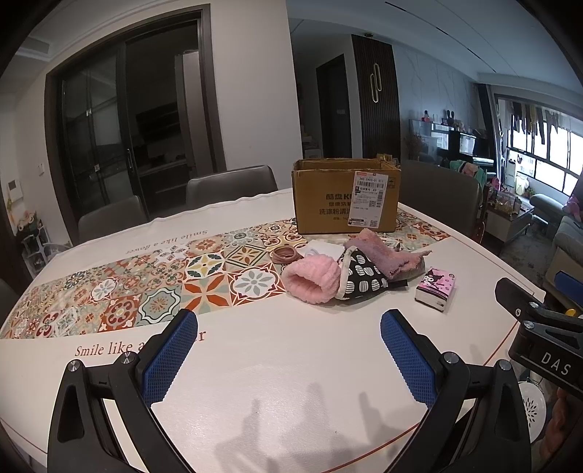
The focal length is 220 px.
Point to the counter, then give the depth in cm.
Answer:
(291, 364), 23.5 cm

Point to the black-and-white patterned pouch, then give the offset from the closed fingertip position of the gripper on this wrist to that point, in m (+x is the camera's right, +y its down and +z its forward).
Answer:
(360, 278), offset (0.099, 0.008, 0.167)

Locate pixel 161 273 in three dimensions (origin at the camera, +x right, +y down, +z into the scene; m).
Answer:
(-0.274, 0.056, 0.426)

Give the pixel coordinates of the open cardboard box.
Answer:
(344, 196)

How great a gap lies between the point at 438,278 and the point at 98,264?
0.823 metres

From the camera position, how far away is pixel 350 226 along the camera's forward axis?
48.9 centimetres

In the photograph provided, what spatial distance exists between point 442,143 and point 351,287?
12.351 feet

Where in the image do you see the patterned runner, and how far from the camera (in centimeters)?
(145, 287), 38.3 centimeters

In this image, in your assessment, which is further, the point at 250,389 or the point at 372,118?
the point at 372,118

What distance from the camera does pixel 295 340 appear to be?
265mm

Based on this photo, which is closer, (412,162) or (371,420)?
(371,420)

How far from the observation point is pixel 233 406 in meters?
0.189

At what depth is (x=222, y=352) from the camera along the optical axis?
254mm

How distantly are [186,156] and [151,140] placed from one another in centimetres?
213.2

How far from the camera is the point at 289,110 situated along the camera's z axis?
1.418m

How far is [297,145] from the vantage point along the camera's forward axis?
1565 mm

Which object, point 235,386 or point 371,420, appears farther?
point 235,386

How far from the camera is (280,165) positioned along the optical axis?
5.251 feet

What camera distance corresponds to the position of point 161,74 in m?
2.235

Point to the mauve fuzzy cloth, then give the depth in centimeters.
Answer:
(386, 254), 35.6 centimeters

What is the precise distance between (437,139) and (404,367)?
3825 millimetres

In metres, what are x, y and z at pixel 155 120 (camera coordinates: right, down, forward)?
(-2.120, -2.028, 2.675)
